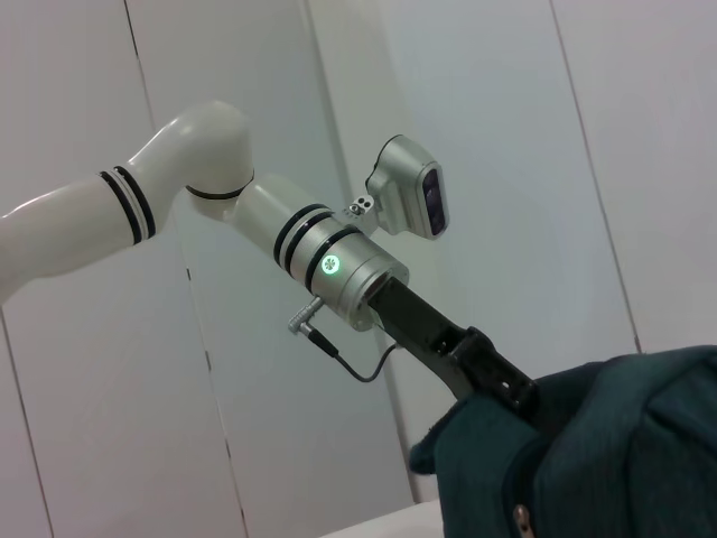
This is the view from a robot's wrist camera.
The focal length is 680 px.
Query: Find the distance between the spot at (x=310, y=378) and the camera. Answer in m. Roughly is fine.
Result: 1.35 metres
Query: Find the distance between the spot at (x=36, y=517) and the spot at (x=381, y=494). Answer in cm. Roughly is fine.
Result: 64 centimetres
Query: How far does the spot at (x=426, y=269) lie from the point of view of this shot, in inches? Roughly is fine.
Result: 43 inches
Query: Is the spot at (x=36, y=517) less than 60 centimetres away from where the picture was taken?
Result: Nope
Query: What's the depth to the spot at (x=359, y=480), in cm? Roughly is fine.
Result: 134 centimetres
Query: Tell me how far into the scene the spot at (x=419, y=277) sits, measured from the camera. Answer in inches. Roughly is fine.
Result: 45 inches
